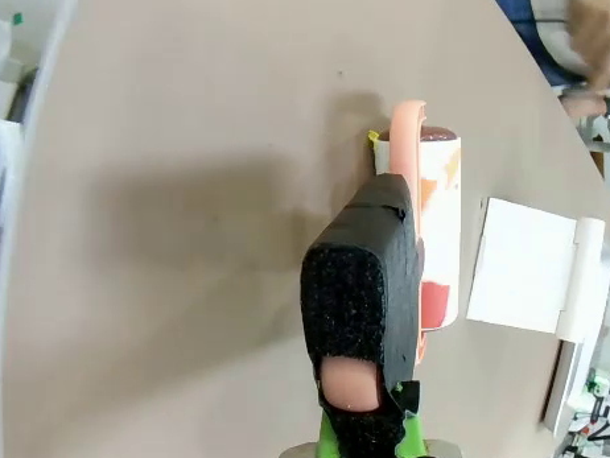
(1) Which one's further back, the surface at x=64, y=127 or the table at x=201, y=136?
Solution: table at x=201, y=136
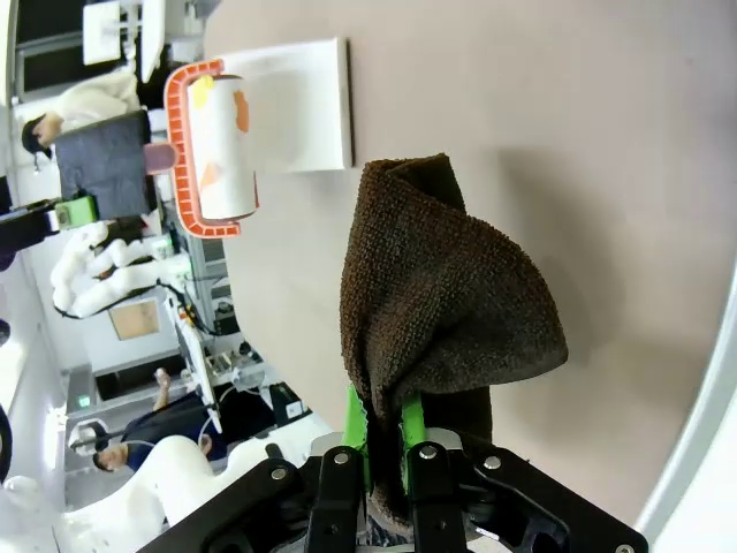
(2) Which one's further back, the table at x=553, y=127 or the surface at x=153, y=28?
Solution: surface at x=153, y=28
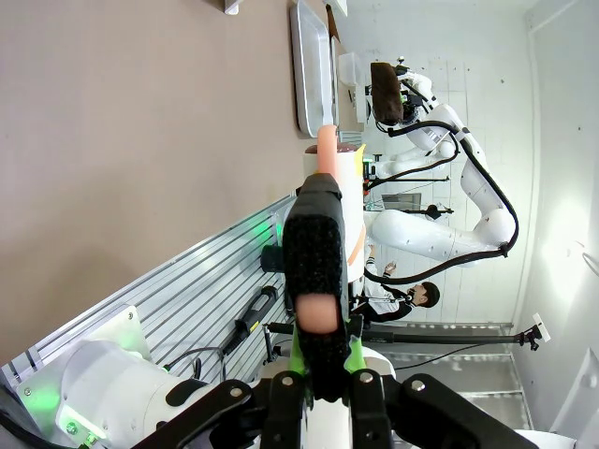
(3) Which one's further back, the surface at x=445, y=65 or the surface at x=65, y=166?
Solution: surface at x=445, y=65
